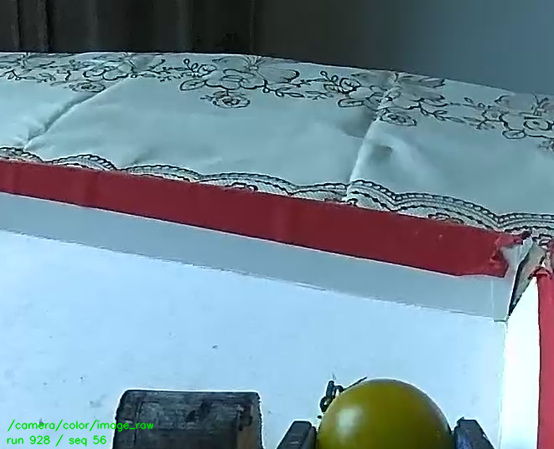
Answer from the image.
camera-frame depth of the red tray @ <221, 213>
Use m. 0.245 metres.
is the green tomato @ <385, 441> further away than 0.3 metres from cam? No.
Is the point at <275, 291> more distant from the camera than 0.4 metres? No.
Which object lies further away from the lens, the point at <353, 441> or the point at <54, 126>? The point at <54, 126>.
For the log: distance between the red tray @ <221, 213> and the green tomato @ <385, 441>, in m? 0.139 metres.
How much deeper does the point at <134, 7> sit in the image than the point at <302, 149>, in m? 0.723 metres.
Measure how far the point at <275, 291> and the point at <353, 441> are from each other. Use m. 0.116 metres.
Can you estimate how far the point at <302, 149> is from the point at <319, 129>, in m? 0.034 metres.
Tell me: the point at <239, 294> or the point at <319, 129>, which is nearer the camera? The point at <239, 294>.
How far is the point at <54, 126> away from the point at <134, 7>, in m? 0.776 metres.
